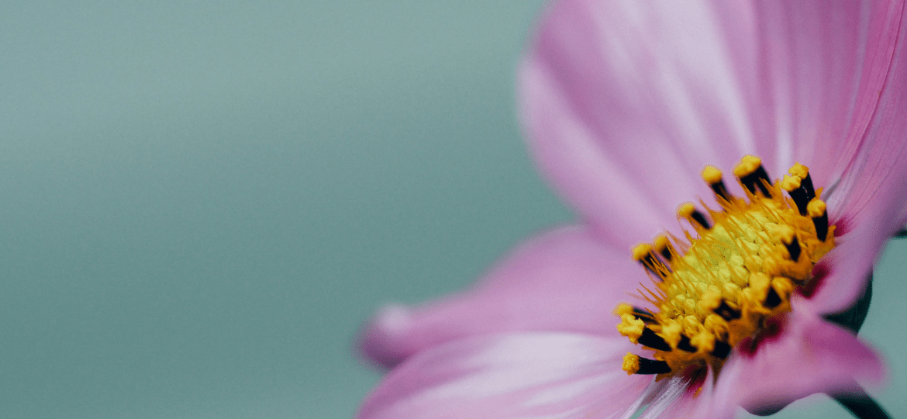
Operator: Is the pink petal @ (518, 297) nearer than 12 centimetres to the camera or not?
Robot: Yes
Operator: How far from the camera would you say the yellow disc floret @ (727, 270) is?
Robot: ~7.7 centimetres
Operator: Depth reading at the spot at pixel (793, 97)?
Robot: ~8.1 centimetres
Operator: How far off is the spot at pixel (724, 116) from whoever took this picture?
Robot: ~8.6 centimetres
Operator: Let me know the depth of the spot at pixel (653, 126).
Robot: ~8.9 centimetres
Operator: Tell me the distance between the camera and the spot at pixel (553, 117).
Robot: ~9.2 centimetres
